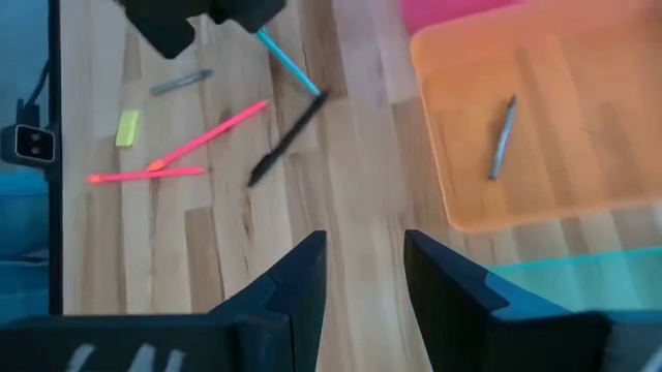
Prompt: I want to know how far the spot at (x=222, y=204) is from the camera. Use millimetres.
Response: about 394 mm

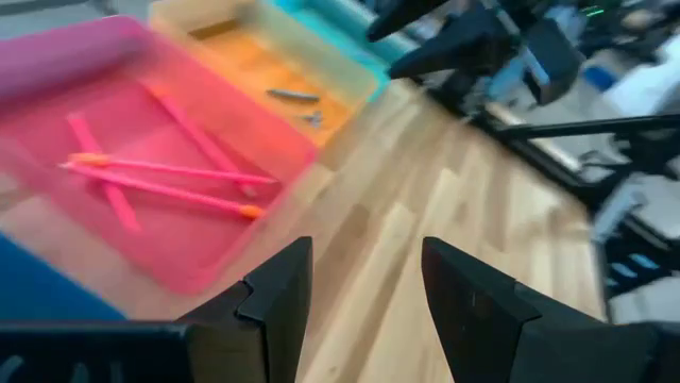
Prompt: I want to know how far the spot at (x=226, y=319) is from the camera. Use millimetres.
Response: about 57 mm

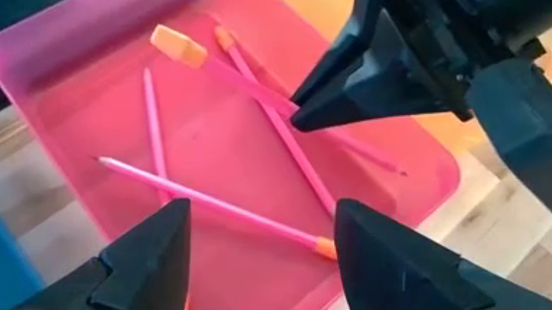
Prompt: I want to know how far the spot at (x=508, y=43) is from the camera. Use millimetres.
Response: about 183 mm

